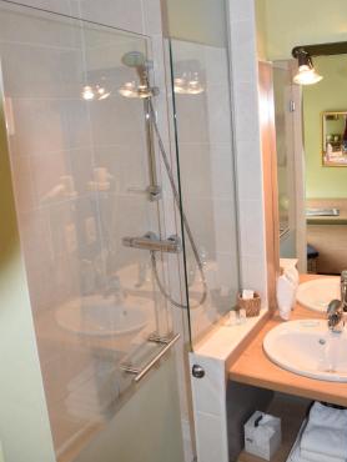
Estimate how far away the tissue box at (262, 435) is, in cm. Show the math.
Edges: (261, 411), (262, 459)
Physical size ≈ 18.8 cm
Apparent size = sqrt((262 - 261)^2 + (459 - 411)^2) = 48 px
Focal length ≈ 420 px
Distance from the camera = focal length * physical size / apparent size = 420 * 18.8 / 48 = 164.5 cm
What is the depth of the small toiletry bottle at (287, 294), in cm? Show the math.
Edges: (285, 274), (285, 320)
Physical size ≈ 20.2 cm
Apparent size = 320 - 274 = 46 px
Distance from the camera = focal length * physical size / apparent size = 420 * 20.2 / 46 = 184.4 cm
